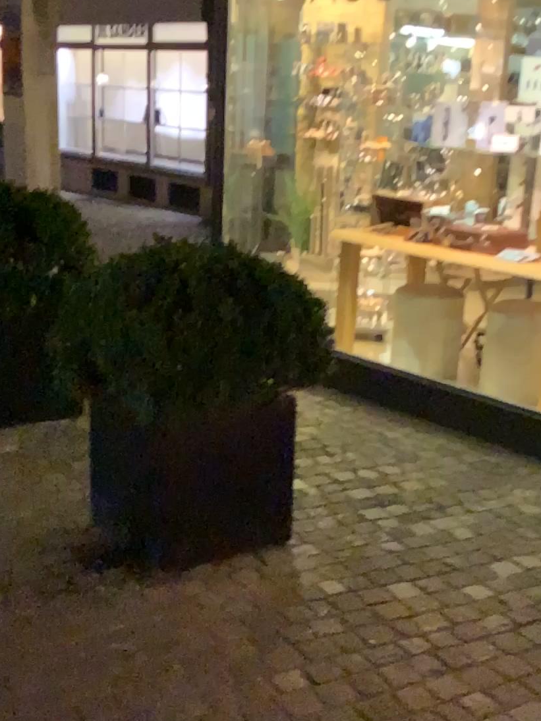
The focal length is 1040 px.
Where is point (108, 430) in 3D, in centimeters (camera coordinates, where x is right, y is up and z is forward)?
(-48, -21, 315)

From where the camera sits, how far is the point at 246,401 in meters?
3.12

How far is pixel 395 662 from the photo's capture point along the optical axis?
2.72 m

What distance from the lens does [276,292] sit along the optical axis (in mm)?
3176

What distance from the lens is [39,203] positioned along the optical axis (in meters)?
4.56

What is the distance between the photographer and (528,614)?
298cm

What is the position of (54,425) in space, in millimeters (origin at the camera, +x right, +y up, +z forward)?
(-959, -293, 4701)

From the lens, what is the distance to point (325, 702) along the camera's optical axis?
2526mm

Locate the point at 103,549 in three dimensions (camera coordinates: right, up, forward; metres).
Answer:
(-0.52, -0.59, 3.27)

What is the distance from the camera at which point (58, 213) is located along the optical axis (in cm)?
461

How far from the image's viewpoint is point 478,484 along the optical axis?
160 inches

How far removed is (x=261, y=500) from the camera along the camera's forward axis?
11.2 ft

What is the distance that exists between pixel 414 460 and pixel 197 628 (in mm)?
1703
